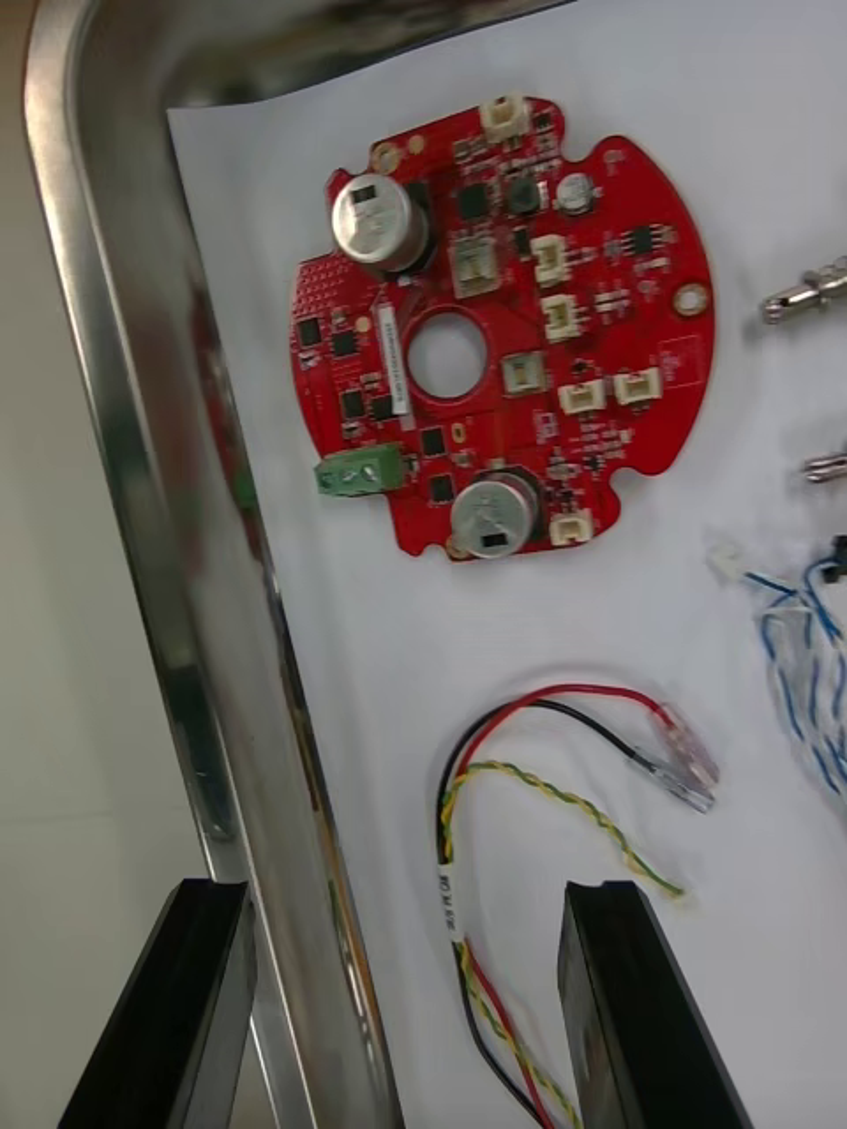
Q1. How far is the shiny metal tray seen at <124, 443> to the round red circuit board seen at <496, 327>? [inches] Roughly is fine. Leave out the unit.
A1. 3

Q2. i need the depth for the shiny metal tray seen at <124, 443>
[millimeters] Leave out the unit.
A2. 140

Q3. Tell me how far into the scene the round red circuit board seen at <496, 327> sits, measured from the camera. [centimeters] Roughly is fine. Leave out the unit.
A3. 14

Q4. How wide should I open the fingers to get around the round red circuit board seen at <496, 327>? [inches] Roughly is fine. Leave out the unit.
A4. 4

